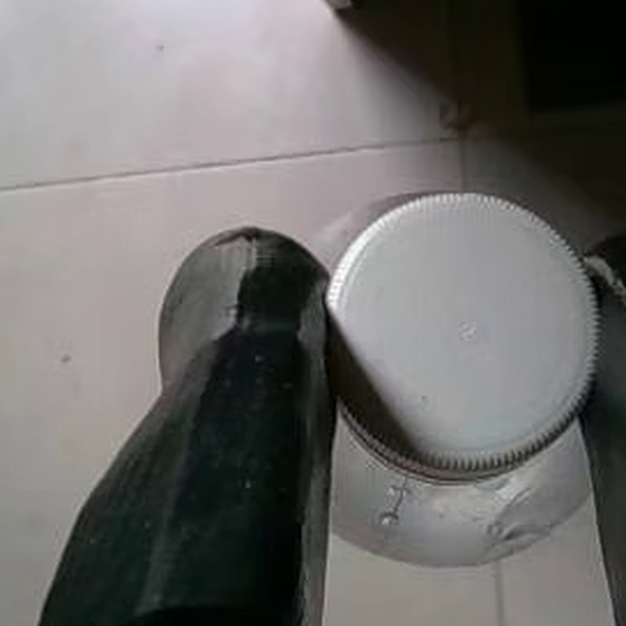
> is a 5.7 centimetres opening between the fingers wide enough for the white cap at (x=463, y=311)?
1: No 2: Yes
2
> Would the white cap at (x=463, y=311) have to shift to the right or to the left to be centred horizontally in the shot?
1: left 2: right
1
